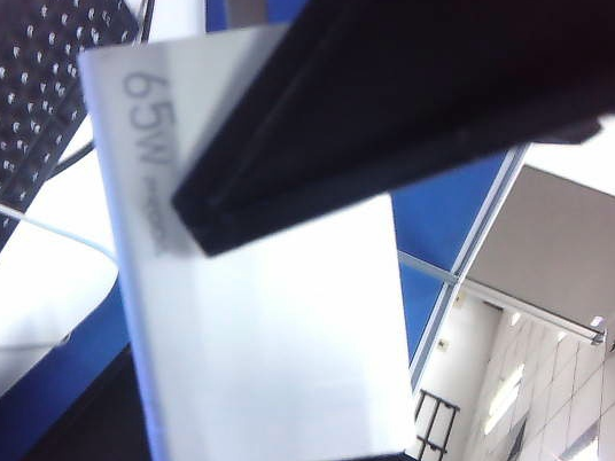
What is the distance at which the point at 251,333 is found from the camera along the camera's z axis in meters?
0.078

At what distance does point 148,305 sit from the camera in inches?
3.04

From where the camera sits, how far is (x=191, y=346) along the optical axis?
78 millimetres

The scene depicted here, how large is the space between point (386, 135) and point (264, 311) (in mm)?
32

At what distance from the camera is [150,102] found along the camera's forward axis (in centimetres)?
7.5

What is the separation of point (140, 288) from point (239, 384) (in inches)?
0.82

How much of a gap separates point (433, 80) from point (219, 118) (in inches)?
1.19

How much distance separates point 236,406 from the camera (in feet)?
0.263

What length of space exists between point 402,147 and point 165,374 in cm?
4.8

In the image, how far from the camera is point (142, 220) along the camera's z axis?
0.249 feet

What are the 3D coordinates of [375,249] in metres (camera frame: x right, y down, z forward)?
(0.010, 0.003, 0.080)

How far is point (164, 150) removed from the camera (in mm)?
75

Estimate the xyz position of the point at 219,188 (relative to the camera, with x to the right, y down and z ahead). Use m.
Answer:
(-0.012, -0.006, 0.069)

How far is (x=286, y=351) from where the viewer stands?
0.261ft

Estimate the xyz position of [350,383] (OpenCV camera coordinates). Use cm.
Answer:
(0.7, 2.4, 8.3)

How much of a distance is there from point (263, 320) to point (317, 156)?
27mm

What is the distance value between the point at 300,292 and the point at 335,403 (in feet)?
0.063

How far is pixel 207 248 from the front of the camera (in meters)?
0.072
